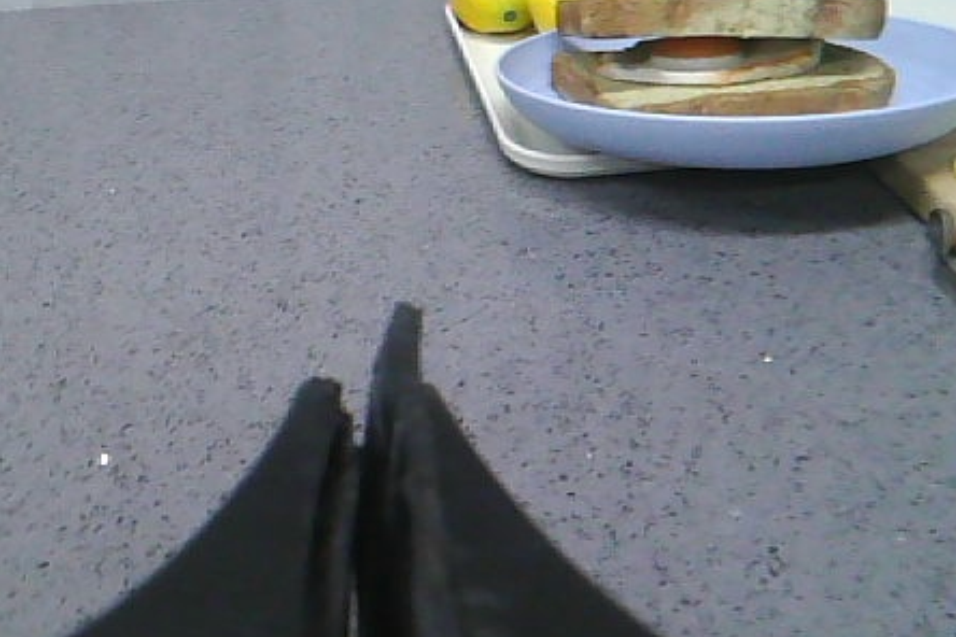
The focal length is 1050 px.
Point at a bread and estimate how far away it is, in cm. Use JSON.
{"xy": [722, 16], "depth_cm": 45.7}
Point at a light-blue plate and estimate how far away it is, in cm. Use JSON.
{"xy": [894, 115], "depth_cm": 39.9}
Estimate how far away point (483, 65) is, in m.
0.621
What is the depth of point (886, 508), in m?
0.302
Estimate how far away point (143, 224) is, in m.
0.482
